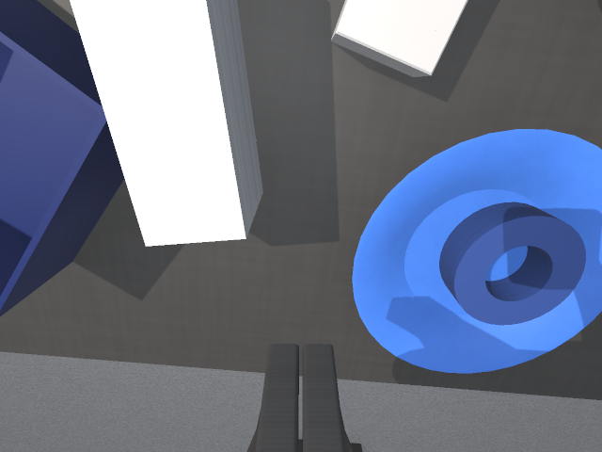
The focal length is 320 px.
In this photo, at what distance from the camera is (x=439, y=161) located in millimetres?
141

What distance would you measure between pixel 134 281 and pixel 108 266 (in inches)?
0.65

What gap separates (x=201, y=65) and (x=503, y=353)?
215 millimetres

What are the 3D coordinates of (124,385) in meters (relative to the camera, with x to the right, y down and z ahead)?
(-0.654, 0.592, 1.186)

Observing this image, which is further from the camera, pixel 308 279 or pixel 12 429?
pixel 12 429

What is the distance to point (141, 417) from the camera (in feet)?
4.12

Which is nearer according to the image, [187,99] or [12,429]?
[187,99]

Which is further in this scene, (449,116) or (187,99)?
(449,116)

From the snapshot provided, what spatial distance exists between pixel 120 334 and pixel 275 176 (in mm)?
145

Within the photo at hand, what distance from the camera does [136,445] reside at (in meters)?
1.32

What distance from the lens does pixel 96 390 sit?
1.20 metres

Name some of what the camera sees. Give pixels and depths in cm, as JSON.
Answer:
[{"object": "block", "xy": [177, 113], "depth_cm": 9.9}, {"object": "plate", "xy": [425, 221], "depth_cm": 16.9}]

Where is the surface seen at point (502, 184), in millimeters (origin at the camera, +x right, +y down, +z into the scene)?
(100, -21, 159)

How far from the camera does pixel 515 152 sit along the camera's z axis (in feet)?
0.47

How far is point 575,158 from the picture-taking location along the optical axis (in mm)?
143

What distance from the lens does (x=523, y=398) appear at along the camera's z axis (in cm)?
121.0

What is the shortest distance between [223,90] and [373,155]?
8.6cm

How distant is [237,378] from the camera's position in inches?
46.06
